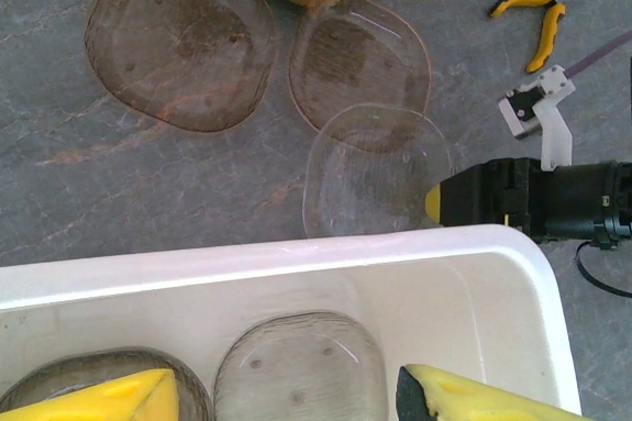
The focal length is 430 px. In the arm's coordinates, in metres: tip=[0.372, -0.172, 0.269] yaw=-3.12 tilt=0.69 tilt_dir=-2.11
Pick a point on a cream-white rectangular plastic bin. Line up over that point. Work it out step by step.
Cream-white rectangular plastic bin: pixel (463, 301)
Spot straight below the gripper: (157, 313)
Offset right in the picture: about 0.170 m
Offset up in the picture: about 0.008 m
Picture right, in the arm's axes = (cos(yaw), sin(yaw)) = (cos(-3.12), sin(-3.12)) = (-1.000, -0.022)
Picture up, in the arm's axes = (-sin(yaw), cos(yaw)) = (0.022, -1.000)
Move = offset right * picture right + offset up * picture up = 0.170 * (-1.000, -0.022) + 0.008 * (0.022, -1.000) = (-0.170, -0.012) m
Goal = tip + move = (0.372, -0.172) + (-0.170, -0.012) = (0.202, -0.184) m
Distance to move = sqrt((-0.170)^2 + (-0.012)^2) = 0.170 m
Lined up before the move (within 0.02 m)? 0.170 >= 0.02, so no
